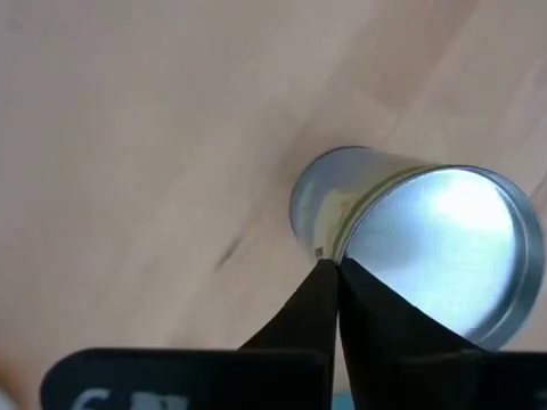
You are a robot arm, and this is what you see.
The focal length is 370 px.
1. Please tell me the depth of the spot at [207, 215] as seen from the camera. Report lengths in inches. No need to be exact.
I'd say 9 in.
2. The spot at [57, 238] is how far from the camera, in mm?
Looks like 222 mm.
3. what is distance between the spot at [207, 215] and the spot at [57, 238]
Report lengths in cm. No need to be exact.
They're about 9 cm apart.
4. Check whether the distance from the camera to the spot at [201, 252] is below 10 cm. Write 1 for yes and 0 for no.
0
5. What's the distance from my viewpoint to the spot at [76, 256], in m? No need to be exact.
Around 0.22 m.
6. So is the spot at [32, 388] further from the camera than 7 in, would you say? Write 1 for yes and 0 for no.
1
